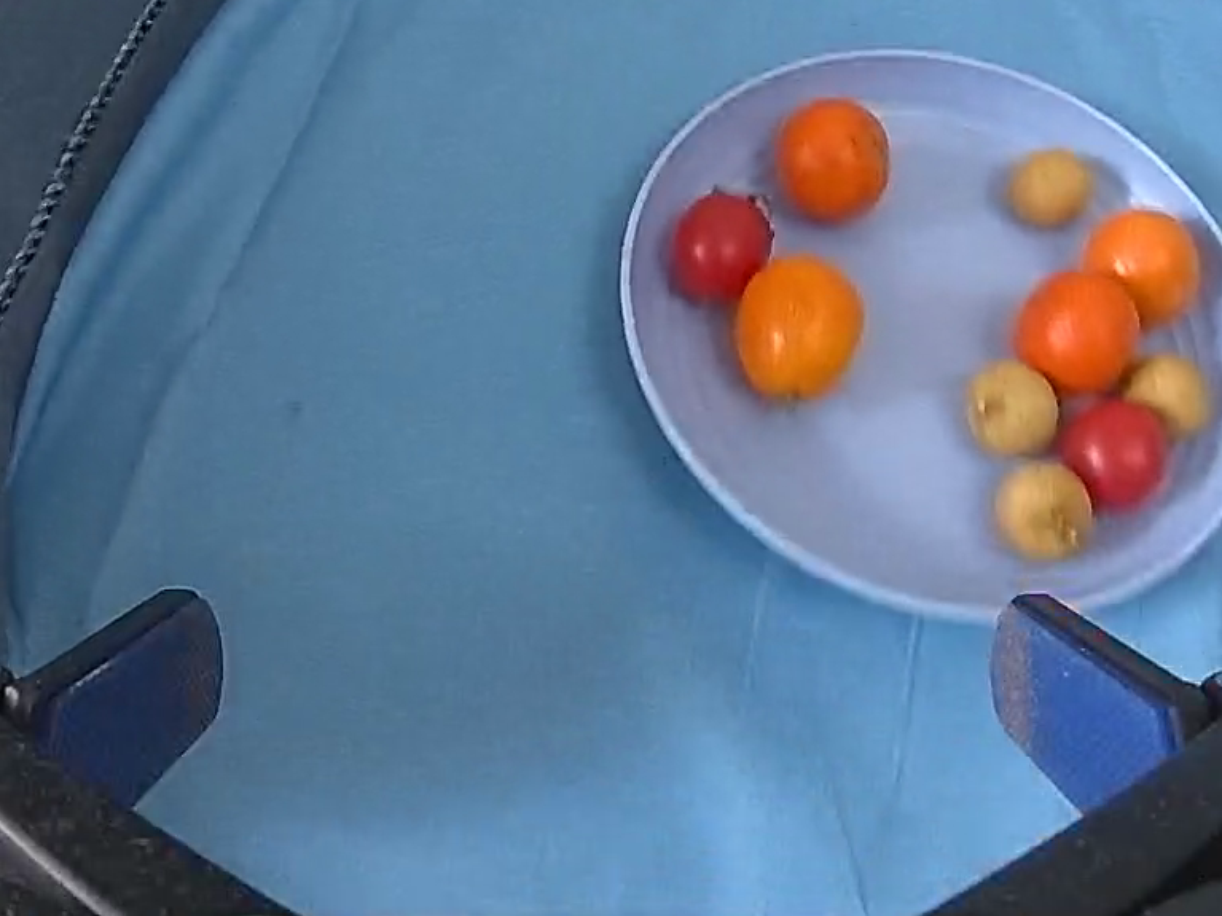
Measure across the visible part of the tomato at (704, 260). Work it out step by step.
Actual size ≈ 3.6 cm
Opposite edges: (678, 295), (753, 197)
Size in pixels = sqrt((753 - 678)^2 + (295 - 197)^2) = 123 px
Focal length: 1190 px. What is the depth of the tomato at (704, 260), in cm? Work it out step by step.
Distance = focal length * actual size / size in pixels = 1190 * 3.6 / 123 = 34.8 cm
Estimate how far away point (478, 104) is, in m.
0.393
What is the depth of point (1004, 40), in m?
0.422
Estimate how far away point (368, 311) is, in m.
0.348
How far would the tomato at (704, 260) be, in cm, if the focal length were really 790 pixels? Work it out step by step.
Distance = focal length * actual size / size in pixels = 790 * 3.6 / 123 = 23.1 cm
